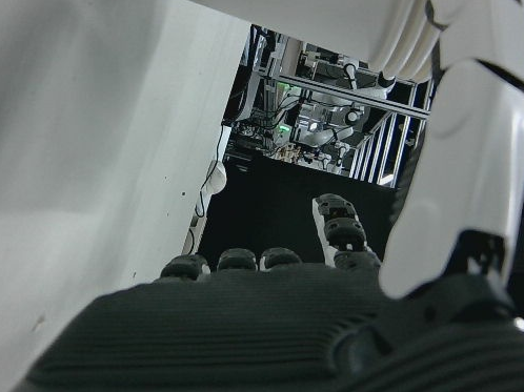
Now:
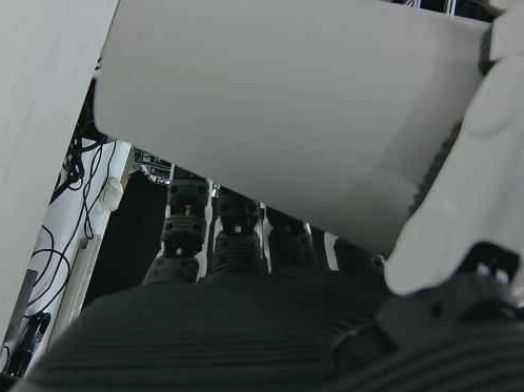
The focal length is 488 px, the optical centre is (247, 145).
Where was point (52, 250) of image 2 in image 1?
hidden
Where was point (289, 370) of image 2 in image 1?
on the gripper
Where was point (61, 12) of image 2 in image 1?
out of view
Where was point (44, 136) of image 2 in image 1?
[216, 100]
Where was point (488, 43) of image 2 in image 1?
on the gripper
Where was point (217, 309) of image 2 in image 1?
on the gripper
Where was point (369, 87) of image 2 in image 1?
out of view
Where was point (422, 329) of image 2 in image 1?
on the gripper
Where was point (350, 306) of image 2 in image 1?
on the gripper
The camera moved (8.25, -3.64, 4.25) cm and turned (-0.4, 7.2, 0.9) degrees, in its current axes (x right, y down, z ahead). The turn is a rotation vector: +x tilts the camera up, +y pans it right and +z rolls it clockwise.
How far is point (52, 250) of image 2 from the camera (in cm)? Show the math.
Same point in image 1: hidden, so can't triangulate
Depth ≈ 75.6 cm
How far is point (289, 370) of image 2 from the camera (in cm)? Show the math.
Same point in image 1: it moves with the camera, so can't triangulate
Depth ≈ 7.3 cm
